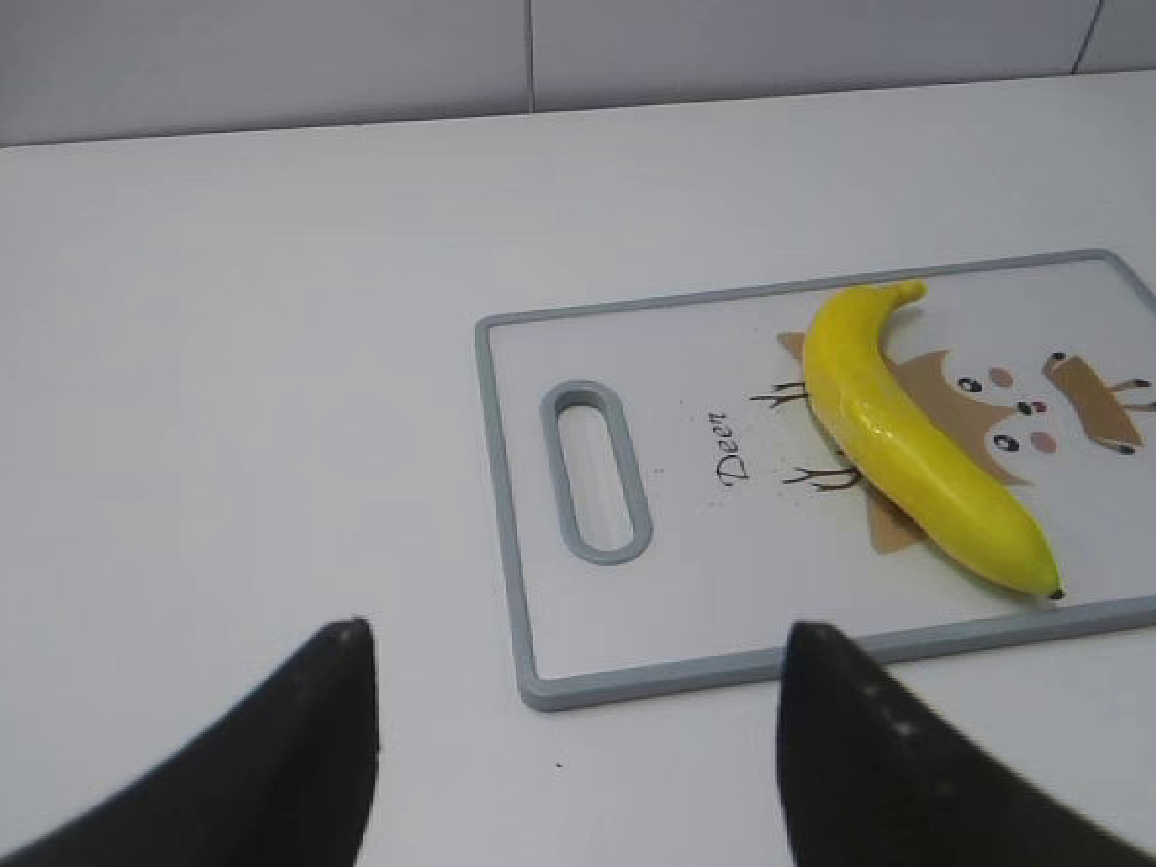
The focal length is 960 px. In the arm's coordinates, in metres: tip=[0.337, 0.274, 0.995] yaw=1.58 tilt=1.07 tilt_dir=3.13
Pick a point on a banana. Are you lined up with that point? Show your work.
Banana: pixel (977, 522)
Spot straight below the gripper: below the image
Gap right in the image ≈ 0.172 m
Gap up in the image ≈ 0.176 m
Image right, in the arm's axes = (cos(yaw), sin(yaw)) = (cos(1.58), sin(1.58)) = (-0.009, 1.000)
Image up, in the arm's axes = (-sin(yaw), cos(yaw)) = (-1.000, -0.009)
Move = gap right × image right + gap up × image up = 0.172 × (-0.009, 1.000) + 0.176 × (-1.000, -0.009) = (-0.178, 0.170) m
Target = tip + move = (0.337, 0.274) + (-0.178, 0.170) = (0.159, 0.444) m
Length of the move = √((-0.178)² + 0.170²) = 0.246 m
Lined up (within 0.02 m)? 0.246 ≥ 0.02, so no
